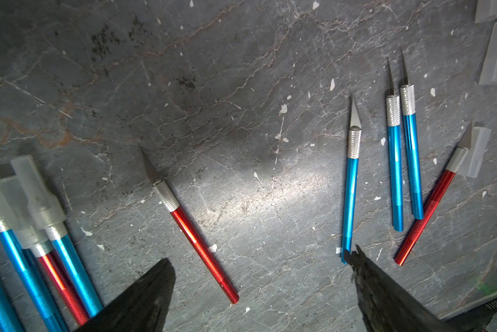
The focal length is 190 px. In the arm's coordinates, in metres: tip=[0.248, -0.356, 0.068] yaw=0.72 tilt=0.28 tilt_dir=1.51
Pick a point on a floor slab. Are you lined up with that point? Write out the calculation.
Floor slab: at (276, 189)
Where the gripper would land: (250, 214)
Error right in the picture: about 0.020 m
Error up in the picture: about 0.018 m
Picture right, in the arm's axes = (cos(yaw), sin(yaw)) = (cos(0.72), sin(0.72)) = (0.752, 0.659)
Picture up, in the arm's axes = (-sin(yaw), cos(yaw)) = (-0.659, 0.752)
Move = error right * picture right + error up * picture up = 0.020 * (0.752, 0.659) + 0.018 * (-0.659, 0.752) = (0.003, 0.027) m
Target = tip + move = (0.248, -0.356) + (0.003, 0.027) = (0.251, -0.329) m
Length of the move = sqrt(0.003^2 + 0.027^2) = 0.027 m
Lined up (within 0.02 m)? 0.027 >= 0.02, so no
